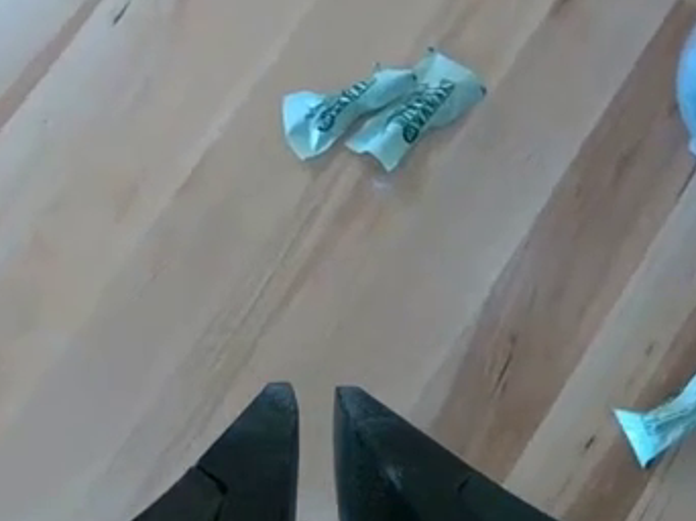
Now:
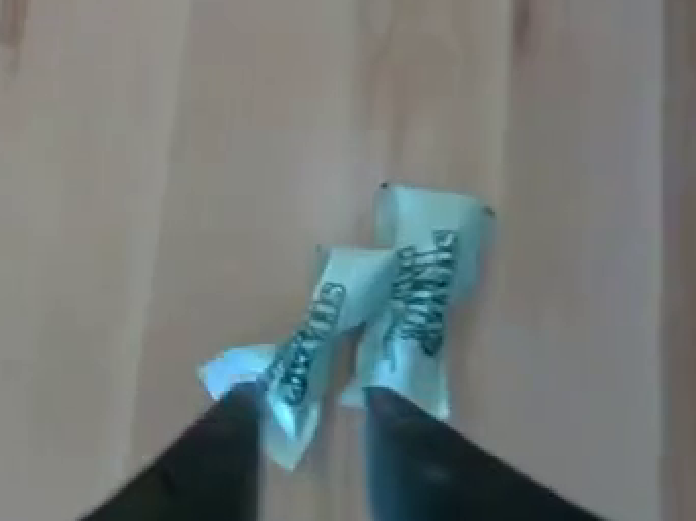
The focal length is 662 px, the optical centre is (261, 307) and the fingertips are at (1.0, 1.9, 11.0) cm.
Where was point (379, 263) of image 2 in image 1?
[403, 74]
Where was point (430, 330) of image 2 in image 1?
[411, 126]
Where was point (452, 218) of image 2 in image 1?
[458, 78]
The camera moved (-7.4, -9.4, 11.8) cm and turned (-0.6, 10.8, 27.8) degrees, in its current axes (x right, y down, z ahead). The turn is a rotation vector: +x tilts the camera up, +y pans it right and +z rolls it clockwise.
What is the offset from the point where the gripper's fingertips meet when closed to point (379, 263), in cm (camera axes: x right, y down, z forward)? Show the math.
Same point in image 1: (403, 74)
Lens distortion: small
Without the rotation = (403, 74) rotated by (0.6, -10.8, -27.8) degrees = (156, 58)
Shift in x = 156 − 379 = -223 px
Pixels from centre = 156 − 261 = -105 px
Depth = (focal length × move right − pixels from centre × move ahead) ÷ shift = (662 × (-7.4) − (-105) × 11.8) ÷ (-223) = (-4898.8 − (-1239)) ÷ (-223) = -3659.8 ÷ (-223) = 16.4 cm
Right of the camera = (x − centre x) × depth ÷ focal length = (379 − 261) × 16.4 ÷ 662 = 2.9 cm
Down from the camera = (y − centre y) × depth ÷ focal length = (263 − 307) × 16.4 ÷ 662 = -1.1 cm
Offset = (right, down, depth) − fingertips = (2.9, -1.1, 16.4) − (1.0, 1.9, 11.0) = (1.9, -3.0, 5.4) cm
Between the fingers? no
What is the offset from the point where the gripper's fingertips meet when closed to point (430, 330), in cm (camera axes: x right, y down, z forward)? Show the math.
Same point in image 1: (411, 126)
Lens distortion: small
Without the rotation = (411, 126) rotated by (0.6, -10.8, -27.8) degrees = (187, 102)
Shift in x = 187 − 430 = -243 px
Pixels from centre = 187 − 261 = -74 px
Depth = (focal length × move right − pixels from centre × move ahead) ÷ shift = (662 × (-7.4) − (-74) × 11.8) ÷ (-243) = (-4898.8 − (-873.2)) ÷ (-243) = -4025.6 ÷ (-243) = 16.6 cm
Right of the camera = (x − centre x) × depth ÷ focal length = (430 − 261) × 16.6 ÷ 662 = 4.2 cm
Down from the camera = (y − centre y) × depth ÷ focal length = (330 − 307) × 16.6 ÷ 662 = 0.6 cm
Offset = (right, down, depth) − fingertips = (4.2, 0.6, 16.6) − (1.0, 1.9, 11.0) = (3.2, -1.3, 5.6) cm
Between the fingers? no
